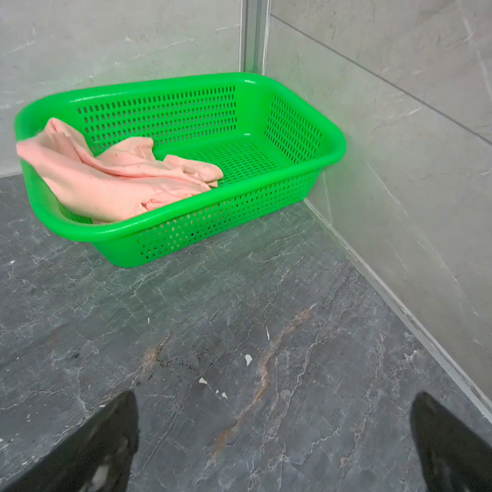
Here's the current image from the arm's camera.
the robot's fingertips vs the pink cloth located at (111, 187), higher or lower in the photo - lower
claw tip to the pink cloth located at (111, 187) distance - 10.3 in
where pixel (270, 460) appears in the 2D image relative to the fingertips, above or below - below
